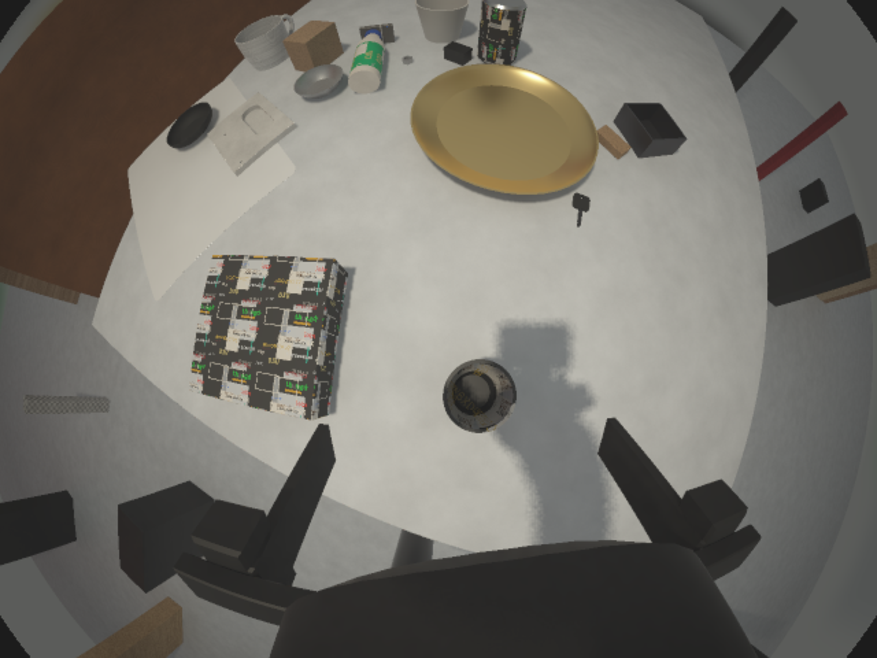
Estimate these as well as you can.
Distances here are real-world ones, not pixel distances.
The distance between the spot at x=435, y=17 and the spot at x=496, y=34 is 114mm.
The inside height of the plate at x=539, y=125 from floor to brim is 20mm.
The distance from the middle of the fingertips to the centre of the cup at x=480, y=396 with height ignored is 22mm.
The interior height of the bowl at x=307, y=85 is 20mm.
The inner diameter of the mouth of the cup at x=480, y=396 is 55mm.
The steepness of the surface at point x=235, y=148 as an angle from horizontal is 0°.
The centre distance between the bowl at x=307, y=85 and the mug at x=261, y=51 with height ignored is 207mm.
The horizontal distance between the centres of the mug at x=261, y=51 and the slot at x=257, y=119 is 210mm.
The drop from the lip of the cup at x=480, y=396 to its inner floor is 71mm.
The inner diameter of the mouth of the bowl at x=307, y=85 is 79mm.
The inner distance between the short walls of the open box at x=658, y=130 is 82mm.
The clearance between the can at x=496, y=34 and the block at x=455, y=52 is 11mm.
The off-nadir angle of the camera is 8°.
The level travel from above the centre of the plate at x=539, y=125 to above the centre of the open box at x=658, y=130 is 240mm.
